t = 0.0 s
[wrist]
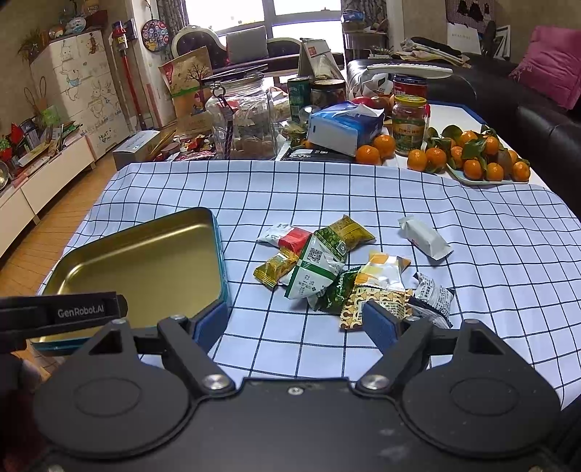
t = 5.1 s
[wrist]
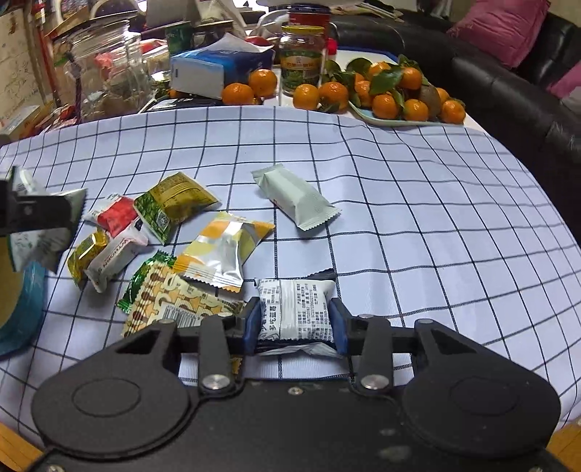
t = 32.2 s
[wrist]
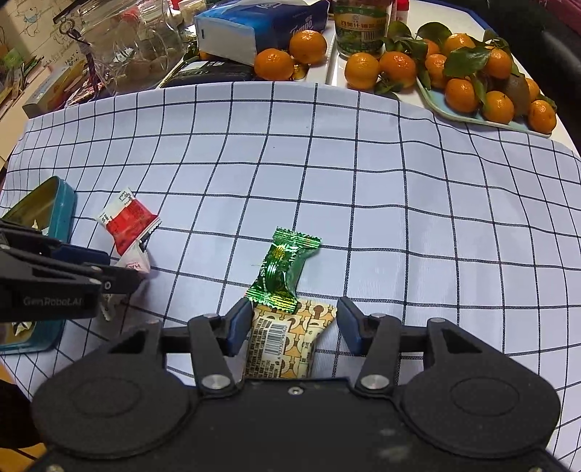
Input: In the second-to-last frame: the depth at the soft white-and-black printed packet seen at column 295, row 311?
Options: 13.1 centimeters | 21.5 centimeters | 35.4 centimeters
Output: 13.1 centimeters
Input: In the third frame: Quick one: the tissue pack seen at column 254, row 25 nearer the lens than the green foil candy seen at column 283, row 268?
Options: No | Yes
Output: No
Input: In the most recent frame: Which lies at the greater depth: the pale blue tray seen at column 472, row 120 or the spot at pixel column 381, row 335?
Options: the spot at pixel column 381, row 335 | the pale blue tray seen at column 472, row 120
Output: the pale blue tray seen at column 472, row 120
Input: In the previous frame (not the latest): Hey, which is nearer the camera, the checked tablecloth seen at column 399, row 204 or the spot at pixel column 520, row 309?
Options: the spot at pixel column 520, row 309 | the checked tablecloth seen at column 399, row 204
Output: the spot at pixel column 520, row 309
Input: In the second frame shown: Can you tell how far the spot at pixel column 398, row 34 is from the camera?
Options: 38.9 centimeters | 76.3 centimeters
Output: 76.3 centimeters
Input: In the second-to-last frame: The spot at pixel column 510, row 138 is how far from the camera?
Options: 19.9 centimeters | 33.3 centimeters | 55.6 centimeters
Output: 55.6 centimeters
